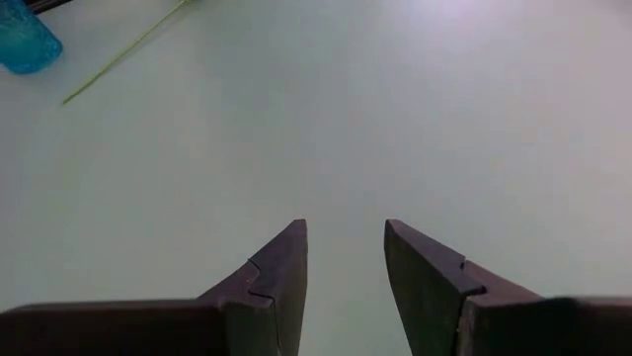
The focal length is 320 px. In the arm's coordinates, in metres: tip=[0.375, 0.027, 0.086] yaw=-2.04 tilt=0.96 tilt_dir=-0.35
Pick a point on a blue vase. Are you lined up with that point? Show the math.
Blue vase: pixel (32, 47)
Going straight down, the gripper lands at: (367, 297)
Gap right in the image ≈ -0.346 m
Gap up in the image ≈ 0.271 m
Image right, in the arm's axes = (cos(yaw), sin(yaw)) = (cos(-2.04), sin(-2.04)) = (-0.452, -0.892)
Image up, in the arm's axes = (-sin(yaw), cos(yaw)) = (0.892, -0.452)
Move = gap right * image right + gap up * image up = -0.346 * (-0.452, -0.892) + 0.271 * (0.892, -0.452) = (0.398, 0.186) m
New position = tip + move = (0.375, 0.027) + (0.398, 0.186) = (0.773, 0.213) m
Length of the move = sqrt(0.398^2 + 0.186^2) = 0.439 m
Lined up (within 0.02 m)? 0.439 >= 0.02, so no
